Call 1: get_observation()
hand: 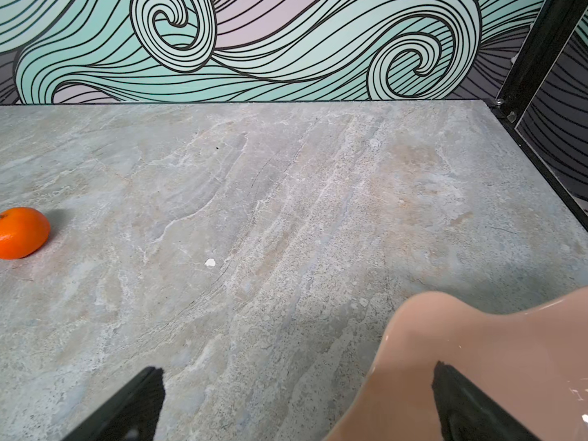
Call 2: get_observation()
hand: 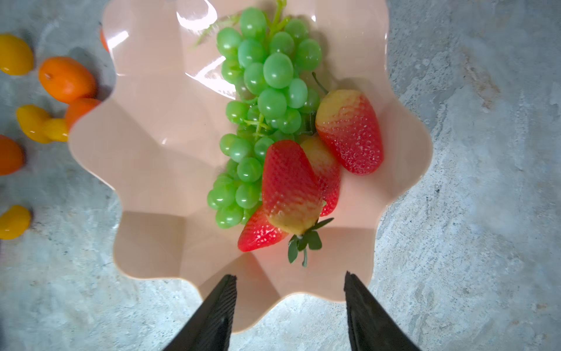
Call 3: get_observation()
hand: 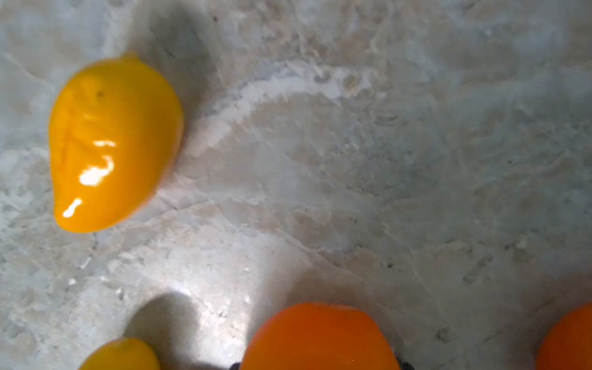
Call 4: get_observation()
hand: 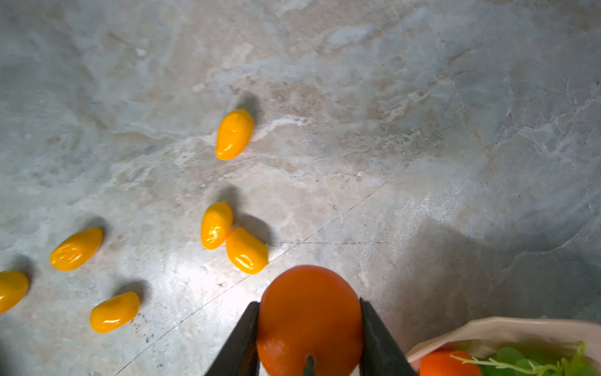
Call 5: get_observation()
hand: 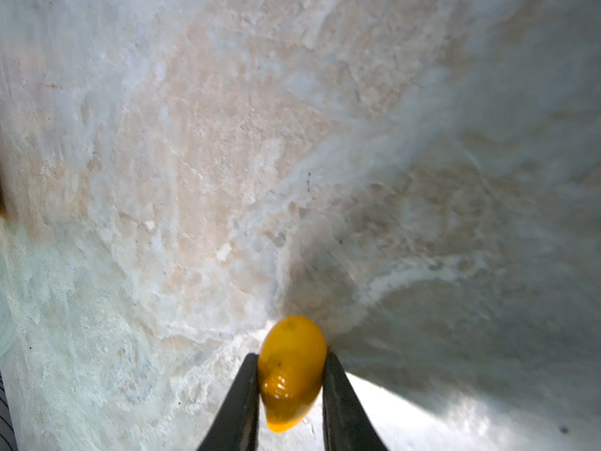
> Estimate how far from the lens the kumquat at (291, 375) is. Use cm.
8.0 cm
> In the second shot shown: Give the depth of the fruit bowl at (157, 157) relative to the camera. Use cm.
18.5 cm
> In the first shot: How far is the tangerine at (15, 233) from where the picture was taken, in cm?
21.4 cm
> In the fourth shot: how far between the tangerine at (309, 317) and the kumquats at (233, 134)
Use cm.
13.0 cm
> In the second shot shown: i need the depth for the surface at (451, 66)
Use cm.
17.9 cm
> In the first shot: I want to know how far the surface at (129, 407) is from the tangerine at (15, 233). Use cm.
22.5 cm
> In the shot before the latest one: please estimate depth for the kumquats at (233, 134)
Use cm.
16.7 cm
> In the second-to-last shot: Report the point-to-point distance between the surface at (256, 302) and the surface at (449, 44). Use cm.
21.9 cm
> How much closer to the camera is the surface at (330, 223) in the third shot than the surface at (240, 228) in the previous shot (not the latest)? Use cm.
10.2 cm
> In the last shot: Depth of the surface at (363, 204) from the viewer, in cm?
8.5 cm
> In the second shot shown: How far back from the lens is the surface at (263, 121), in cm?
16.7 cm
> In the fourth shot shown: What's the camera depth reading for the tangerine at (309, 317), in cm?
7.7 cm
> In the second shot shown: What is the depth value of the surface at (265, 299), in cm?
15.5 cm
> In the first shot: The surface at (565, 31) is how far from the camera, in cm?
31.5 cm
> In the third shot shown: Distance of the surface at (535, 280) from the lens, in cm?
8.2 cm
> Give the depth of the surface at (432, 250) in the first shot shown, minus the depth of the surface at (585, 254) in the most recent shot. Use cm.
16.2 cm
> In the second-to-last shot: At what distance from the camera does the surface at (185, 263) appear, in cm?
20.3 cm
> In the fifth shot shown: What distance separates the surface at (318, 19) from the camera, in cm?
8.1 cm
